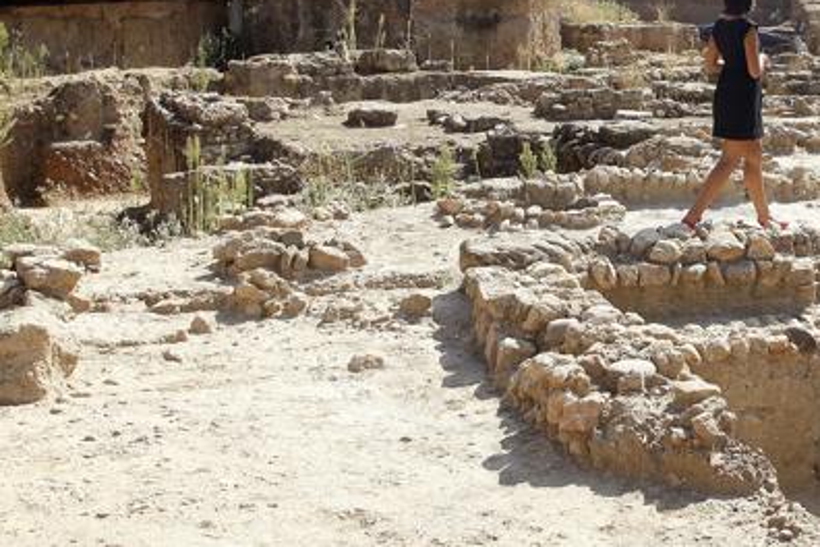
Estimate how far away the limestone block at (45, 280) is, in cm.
638.3
